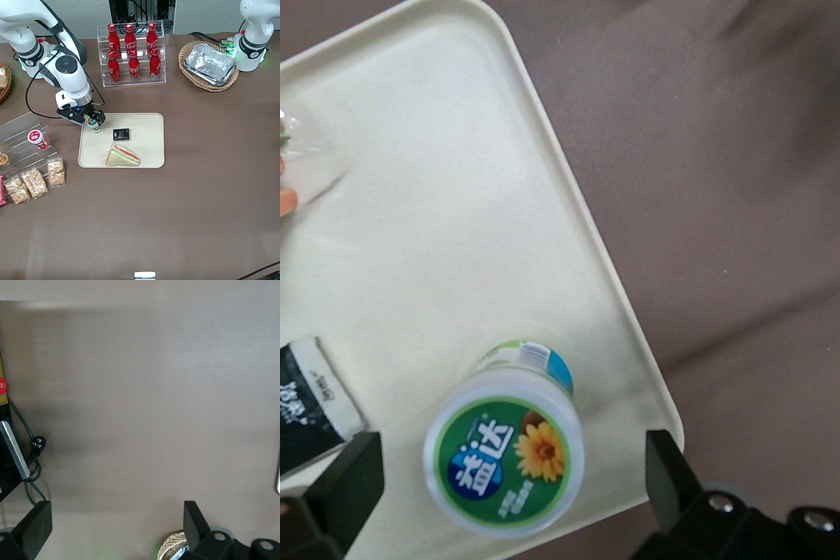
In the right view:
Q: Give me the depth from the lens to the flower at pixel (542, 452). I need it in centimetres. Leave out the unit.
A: 14.6
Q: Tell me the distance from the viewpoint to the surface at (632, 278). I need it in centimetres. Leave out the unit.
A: 22.6
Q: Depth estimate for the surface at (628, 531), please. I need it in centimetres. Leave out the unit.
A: 23.3
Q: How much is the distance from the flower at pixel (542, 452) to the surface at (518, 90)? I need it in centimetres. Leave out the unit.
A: 16.5
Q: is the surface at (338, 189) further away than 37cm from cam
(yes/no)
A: no
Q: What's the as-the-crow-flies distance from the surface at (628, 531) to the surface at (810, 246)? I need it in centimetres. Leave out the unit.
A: 17.2
